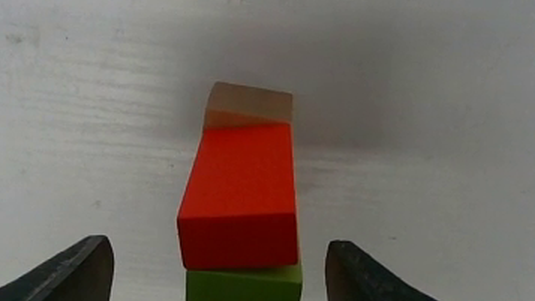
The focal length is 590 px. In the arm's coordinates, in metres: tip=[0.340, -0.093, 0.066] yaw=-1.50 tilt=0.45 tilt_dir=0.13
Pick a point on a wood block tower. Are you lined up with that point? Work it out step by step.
Wood block tower: pixel (242, 243)
Going straight down, the gripper lands at: (218, 251)
Gap right in the picture ≈ 0.007 m
Gap up in the picture ≈ 0.017 m
Picture right, in the arm's axes = (cos(yaw), sin(yaw)) = (cos(-1.50), sin(-1.50)) = (0.071, -0.997)
Picture up, in the arm's axes = (-sin(yaw), cos(yaw)) = (0.997, 0.071)
Move = gap right × picture right + gap up × picture up = 0.007 × (0.071, -0.997) + 0.017 × (0.997, 0.071) = (0.017, -0.006) m
New position = tip + move = (0.340, -0.093) + (0.017, -0.006) = (0.357, -0.099) m
Length of the move = √(0.017² + (-0.006)²) = 0.018 m
Lined up (within 0.02 m)? 0.018 < 0.02, so yes
